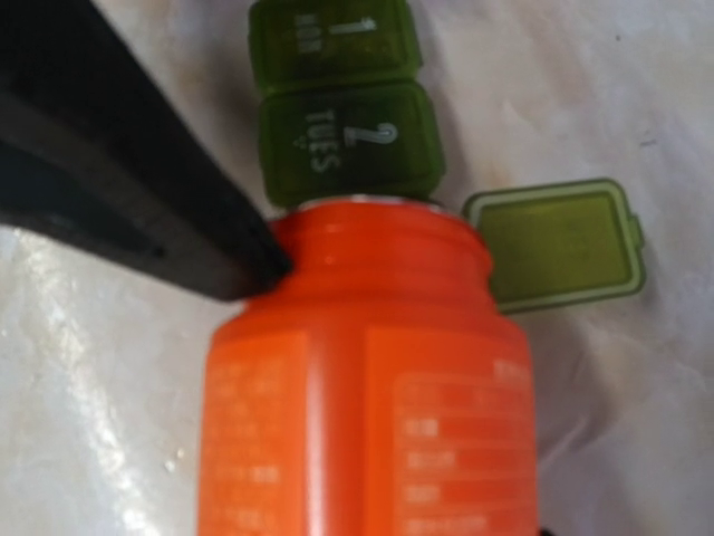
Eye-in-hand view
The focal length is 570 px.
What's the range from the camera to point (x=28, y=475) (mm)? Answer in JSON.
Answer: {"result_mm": 133}
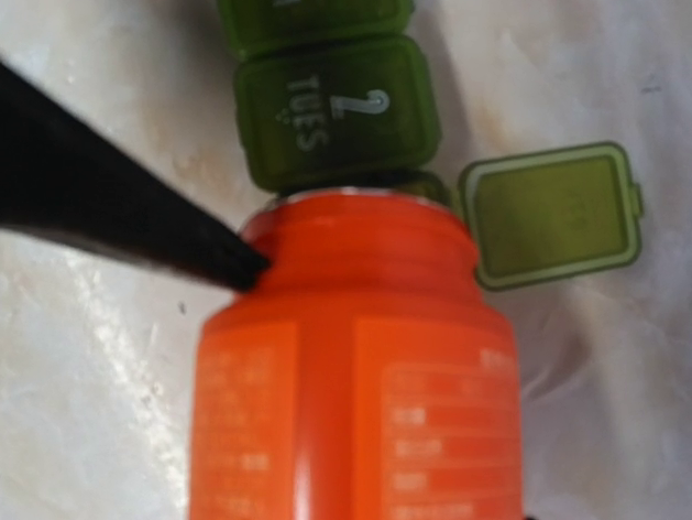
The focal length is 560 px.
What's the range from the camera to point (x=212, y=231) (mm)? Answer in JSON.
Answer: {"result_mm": 68}
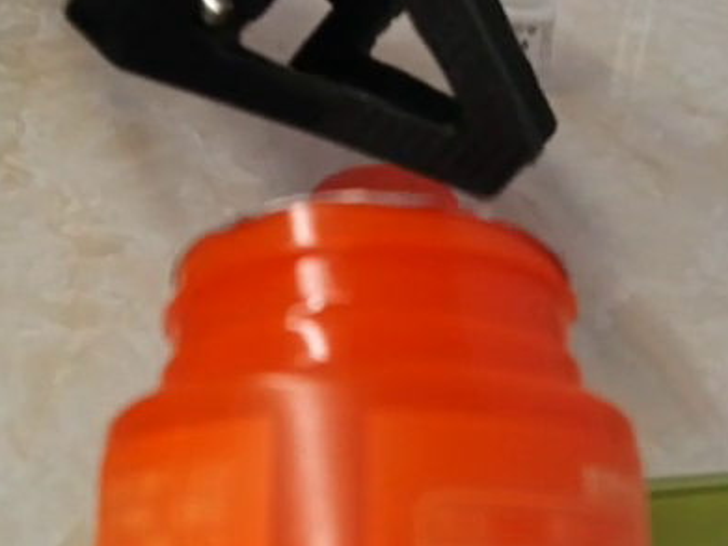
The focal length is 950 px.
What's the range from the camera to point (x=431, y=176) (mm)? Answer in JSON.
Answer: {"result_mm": 178}
